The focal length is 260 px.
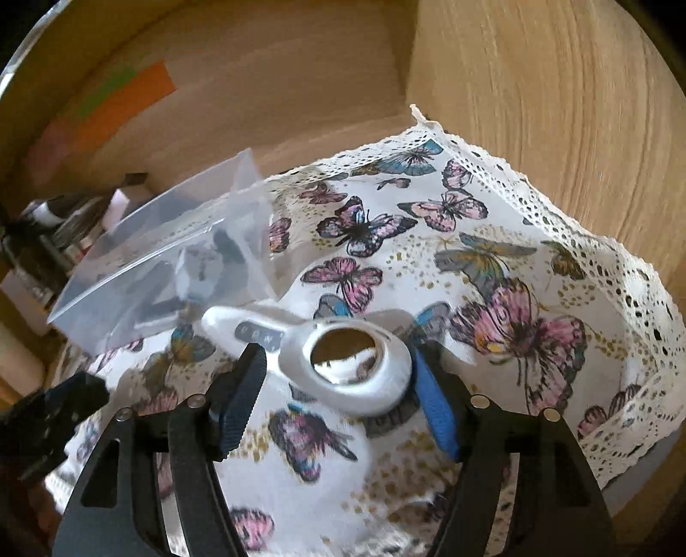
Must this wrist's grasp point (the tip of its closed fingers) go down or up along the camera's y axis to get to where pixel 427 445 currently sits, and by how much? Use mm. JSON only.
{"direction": "down", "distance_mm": 33}

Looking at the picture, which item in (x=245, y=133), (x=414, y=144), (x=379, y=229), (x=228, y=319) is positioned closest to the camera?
(x=228, y=319)

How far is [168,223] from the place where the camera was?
0.992 feet

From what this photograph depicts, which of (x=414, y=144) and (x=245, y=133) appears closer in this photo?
(x=414, y=144)

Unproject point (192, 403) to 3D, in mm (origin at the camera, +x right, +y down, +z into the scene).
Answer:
(-44, 37, 67)

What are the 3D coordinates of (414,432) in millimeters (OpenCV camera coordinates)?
(35, 66, 101)

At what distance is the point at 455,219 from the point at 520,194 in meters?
0.07

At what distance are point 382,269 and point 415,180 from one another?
0.13 meters

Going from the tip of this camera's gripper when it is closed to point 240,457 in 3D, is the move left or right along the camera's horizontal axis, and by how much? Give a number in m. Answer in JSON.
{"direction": "left", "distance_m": 0.053}

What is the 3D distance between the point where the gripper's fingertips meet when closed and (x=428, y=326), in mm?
49

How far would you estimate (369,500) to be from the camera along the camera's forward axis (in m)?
0.09

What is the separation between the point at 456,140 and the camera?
22.1 cm

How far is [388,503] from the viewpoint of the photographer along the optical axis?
8.1cm

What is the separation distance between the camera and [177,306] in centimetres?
17.9

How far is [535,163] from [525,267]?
0.09 meters

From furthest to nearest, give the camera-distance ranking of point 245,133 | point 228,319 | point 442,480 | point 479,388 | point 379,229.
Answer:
1. point 245,133
2. point 379,229
3. point 228,319
4. point 479,388
5. point 442,480

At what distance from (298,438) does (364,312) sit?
0.271ft

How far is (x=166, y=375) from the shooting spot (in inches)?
6.37

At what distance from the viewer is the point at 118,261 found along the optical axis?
29.4cm

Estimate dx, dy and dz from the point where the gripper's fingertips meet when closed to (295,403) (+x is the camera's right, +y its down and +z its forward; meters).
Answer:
(-0.023, 0.028, 0.002)

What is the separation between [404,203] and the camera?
225mm

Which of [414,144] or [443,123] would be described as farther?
[414,144]

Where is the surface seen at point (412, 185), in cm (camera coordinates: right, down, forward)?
(7.7, -9.9, 24.5)

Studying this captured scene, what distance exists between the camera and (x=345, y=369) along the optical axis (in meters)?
0.10

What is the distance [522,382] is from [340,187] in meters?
0.25

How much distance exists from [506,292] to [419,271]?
57mm

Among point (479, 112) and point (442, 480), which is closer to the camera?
point (442, 480)
